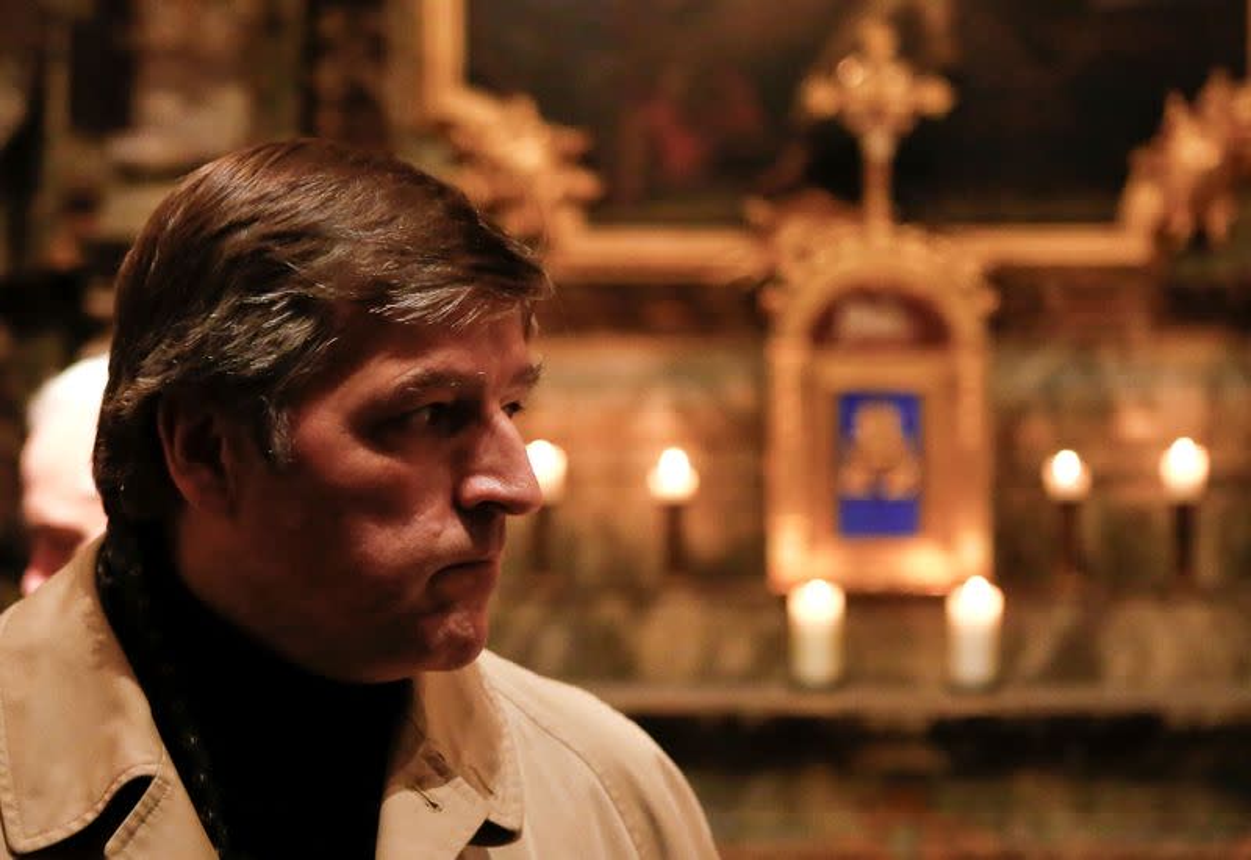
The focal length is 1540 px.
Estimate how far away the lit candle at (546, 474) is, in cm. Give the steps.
Endpoints: (536, 439), (557, 502)
Actual size ≈ 18.1 cm
Size in the image = sqrt((557 - 536)^2 + (502 - 439)^2) = 66 px
Distance = focal length * actual size / size in the image = 1540 * 18.1 / 66 = 422.3 cm
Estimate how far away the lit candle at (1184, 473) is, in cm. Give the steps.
Endpoints: (1184, 436), (1184, 502)
Actual size ≈ 17.6 cm
Size in the image = 502 - 436 = 66 px
Distance = focal length * actual size / size in the image = 1540 * 17.6 / 66 = 410.7 cm
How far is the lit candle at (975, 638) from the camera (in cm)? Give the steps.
Endpoints: (974, 575), (974, 688)
Actual size ≈ 29.0 cm
Size in the image = 688 - 575 = 113 px
Distance = focal length * actual size / size in the image = 1540 * 29.0 / 113 = 395.2 cm
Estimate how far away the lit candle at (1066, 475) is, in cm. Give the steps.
Endpoints: (1066, 448), (1066, 502)
Actual size ≈ 14.3 cm
Size in the image = 502 - 448 = 54 px
Distance = focal length * actual size / size in the image = 1540 * 14.3 / 54 = 407.8 cm
